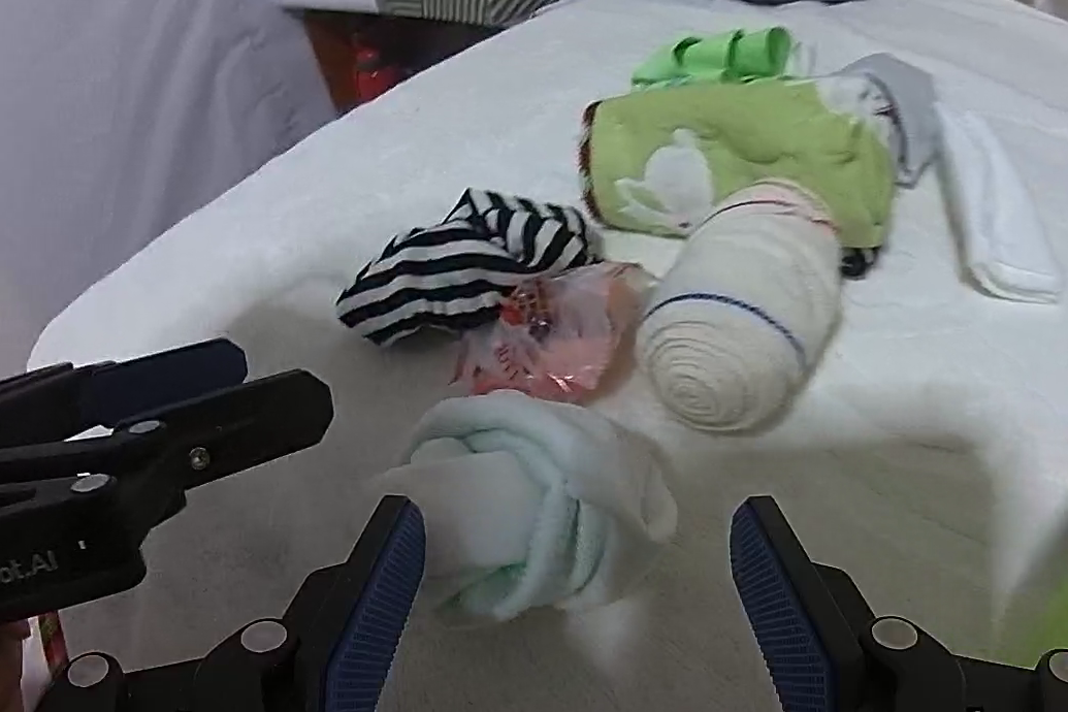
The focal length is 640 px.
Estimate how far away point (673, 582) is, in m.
0.152
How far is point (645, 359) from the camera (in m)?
0.163
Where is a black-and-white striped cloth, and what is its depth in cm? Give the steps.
Position in the image: (452, 274)
Edges: (350, 327), (566, 206)
Apparent size = √((566 − 350)² + (327 − 206)²) = 248 px
Physical size ≈ 8.7 cm
Distance = focal length × physical size / apparent size = 640 × 8.7 / 248 = 22.5 cm
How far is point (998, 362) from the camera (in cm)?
17.5
